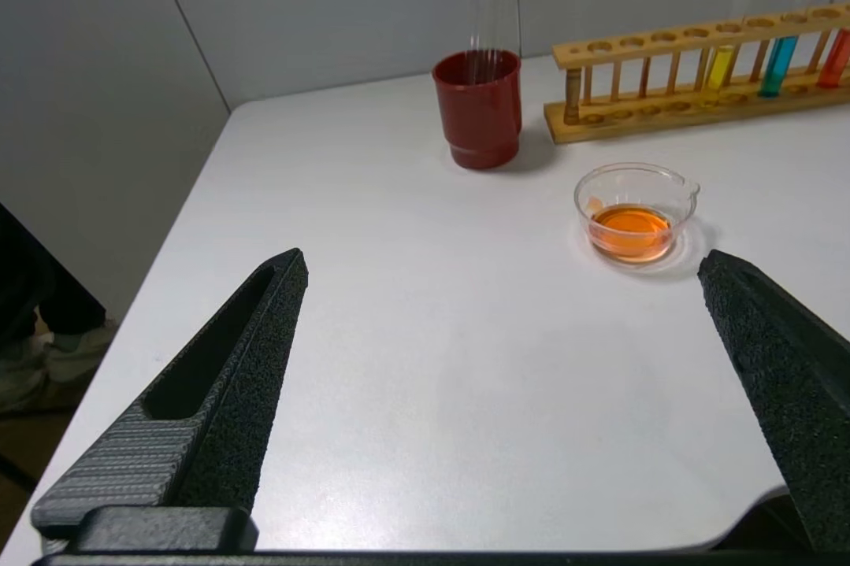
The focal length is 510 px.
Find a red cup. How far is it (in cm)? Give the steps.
Position in the image: (479, 107)
Opposite edges: (440, 111), (520, 109)
Size in the image = sqrt((520 - 440)^2 + (111 - 109)^2) = 80 px
Physical size ≈ 7.3 cm
Depth = focal length * physical size / size in the image = 510 * 7.3 / 80 = 46.5 cm
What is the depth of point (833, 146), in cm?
45.2
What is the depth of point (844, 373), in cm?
8.4
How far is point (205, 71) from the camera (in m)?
0.667
